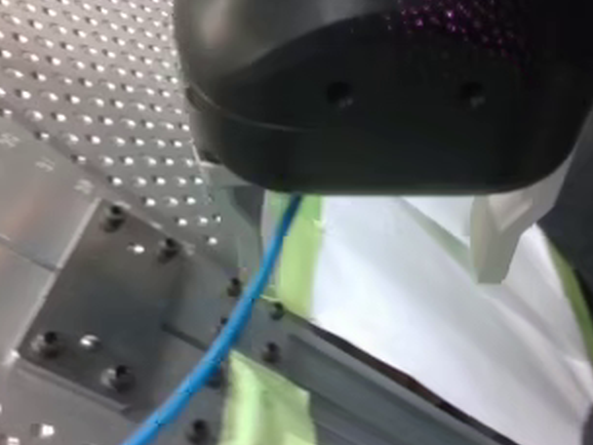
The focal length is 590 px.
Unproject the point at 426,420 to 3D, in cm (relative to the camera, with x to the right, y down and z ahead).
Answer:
(8.4, 12.9, 37.8)

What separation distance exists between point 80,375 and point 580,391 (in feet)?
1.64

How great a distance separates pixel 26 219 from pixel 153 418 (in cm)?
10.7

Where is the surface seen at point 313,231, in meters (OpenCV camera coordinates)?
(0.012, 0.006, 0.416)

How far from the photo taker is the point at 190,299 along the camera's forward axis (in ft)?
1.00

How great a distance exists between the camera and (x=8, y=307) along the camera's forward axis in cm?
24.4

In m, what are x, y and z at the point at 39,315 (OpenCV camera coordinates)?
(-0.103, 0.038, 0.245)

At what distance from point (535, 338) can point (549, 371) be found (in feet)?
0.12

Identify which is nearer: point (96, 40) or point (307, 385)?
point (307, 385)

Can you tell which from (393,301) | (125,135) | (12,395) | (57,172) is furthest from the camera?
(393,301)

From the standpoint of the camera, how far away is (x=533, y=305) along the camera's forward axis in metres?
0.61

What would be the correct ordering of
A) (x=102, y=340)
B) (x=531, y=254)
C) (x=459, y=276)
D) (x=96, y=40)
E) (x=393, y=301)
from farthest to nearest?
(x=531, y=254), (x=459, y=276), (x=393, y=301), (x=96, y=40), (x=102, y=340)

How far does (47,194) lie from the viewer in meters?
0.29

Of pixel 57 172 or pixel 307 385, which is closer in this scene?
pixel 57 172

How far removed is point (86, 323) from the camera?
25.7cm

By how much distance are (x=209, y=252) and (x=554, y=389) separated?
0.37m

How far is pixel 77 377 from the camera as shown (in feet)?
0.78

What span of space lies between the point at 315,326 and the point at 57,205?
158 millimetres

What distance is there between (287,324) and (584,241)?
564mm

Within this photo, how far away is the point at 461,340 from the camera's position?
0.47m

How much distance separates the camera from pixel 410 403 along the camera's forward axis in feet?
1.24

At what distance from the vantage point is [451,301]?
19.54 inches

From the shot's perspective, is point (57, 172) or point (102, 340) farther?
point (57, 172)
